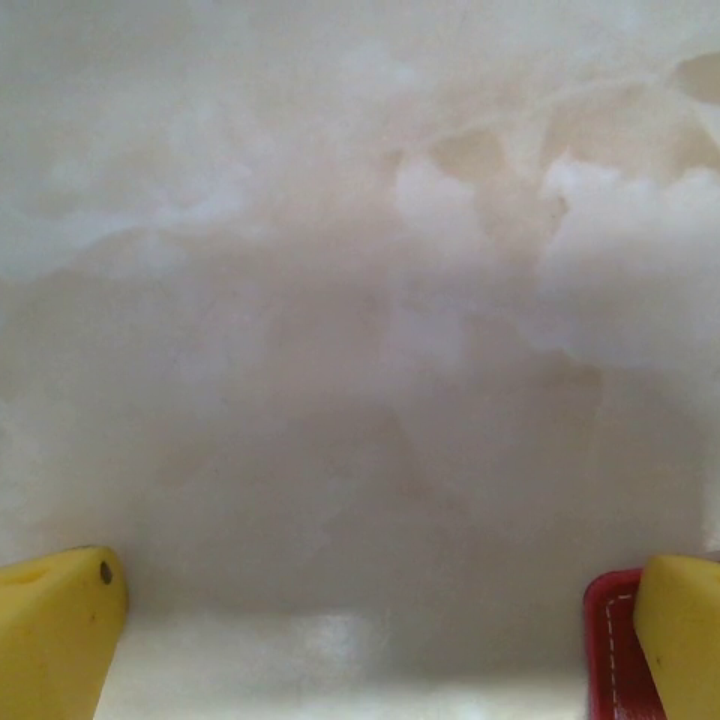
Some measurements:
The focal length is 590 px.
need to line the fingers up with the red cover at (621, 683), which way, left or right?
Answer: I'm going with right.
